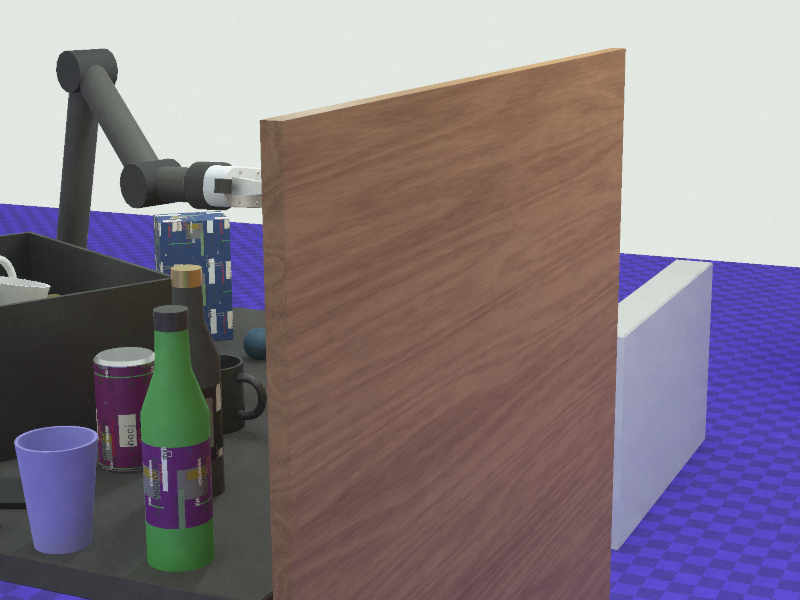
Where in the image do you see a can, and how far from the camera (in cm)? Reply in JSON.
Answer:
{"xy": [121, 406], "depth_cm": 150.9}

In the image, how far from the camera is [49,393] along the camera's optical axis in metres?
1.590

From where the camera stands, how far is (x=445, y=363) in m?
1.447

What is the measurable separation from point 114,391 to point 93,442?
0.631ft

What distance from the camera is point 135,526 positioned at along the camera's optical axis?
1.389m

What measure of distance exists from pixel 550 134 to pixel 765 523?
1.774m

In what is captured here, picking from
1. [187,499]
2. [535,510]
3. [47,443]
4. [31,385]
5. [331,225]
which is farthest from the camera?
[535,510]

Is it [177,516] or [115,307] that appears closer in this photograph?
[177,516]

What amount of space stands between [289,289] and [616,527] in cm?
203.0

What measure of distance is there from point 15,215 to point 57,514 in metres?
5.970

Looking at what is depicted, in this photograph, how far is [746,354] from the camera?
14.873ft

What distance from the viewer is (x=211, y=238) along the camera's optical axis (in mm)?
2020

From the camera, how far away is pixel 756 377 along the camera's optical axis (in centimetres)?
428.7

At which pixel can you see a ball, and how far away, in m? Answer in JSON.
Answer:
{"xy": [255, 344], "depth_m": 1.935}

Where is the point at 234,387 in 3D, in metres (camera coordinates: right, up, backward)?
(-0.187, -0.099, -1.651)

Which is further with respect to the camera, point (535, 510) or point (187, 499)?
point (535, 510)

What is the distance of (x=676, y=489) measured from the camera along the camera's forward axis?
3396 millimetres

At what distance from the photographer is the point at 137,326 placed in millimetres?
1646

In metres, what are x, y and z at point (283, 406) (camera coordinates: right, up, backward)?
(-0.092, -0.084, -1.157)
